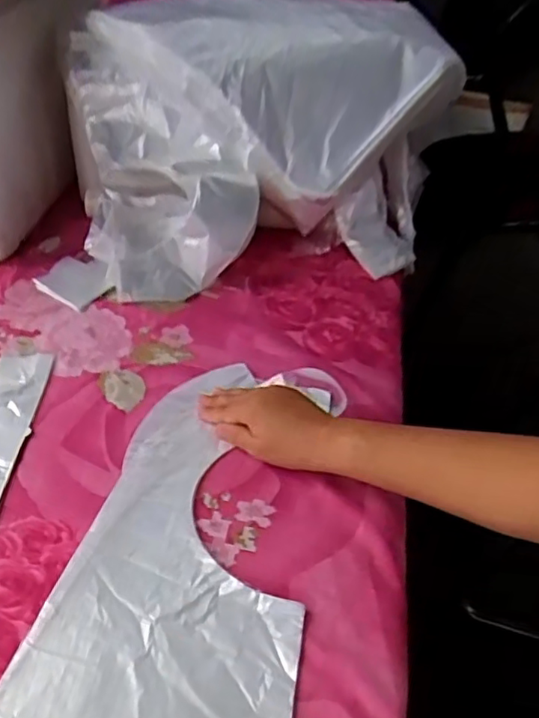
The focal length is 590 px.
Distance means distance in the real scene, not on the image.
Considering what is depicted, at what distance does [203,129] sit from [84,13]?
0.595ft

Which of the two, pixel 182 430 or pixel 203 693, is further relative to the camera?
pixel 182 430

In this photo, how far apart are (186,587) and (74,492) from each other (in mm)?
142

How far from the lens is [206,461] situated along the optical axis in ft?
1.752

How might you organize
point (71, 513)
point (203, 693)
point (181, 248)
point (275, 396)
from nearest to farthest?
point (203, 693)
point (71, 513)
point (275, 396)
point (181, 248)

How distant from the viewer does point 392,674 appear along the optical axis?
394 mm

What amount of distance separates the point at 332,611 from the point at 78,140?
683mm

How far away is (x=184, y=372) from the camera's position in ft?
2.079

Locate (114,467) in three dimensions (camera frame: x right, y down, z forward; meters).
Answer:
(-0.143, 0.099, 0.524)

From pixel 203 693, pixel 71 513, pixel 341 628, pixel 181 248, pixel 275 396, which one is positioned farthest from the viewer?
pixel 181 248

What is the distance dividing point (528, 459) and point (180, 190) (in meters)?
0.521

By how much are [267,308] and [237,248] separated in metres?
0.073

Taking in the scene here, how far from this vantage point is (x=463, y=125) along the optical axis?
1.825 meters

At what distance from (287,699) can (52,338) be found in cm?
47.4

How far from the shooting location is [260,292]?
759 millimetres

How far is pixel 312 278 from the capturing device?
0.793 m

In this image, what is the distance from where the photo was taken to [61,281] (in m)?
0.739

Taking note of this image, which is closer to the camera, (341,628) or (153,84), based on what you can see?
(341,628)

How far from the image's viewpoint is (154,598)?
1.350 ft

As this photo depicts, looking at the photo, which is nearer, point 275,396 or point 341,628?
point 341,628

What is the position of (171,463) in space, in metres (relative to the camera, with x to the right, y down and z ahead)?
(-0.089, 0.095, 0.527)

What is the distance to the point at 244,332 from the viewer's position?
0.686 m

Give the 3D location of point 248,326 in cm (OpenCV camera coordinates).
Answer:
(-3.1, -2.5, 69.8)
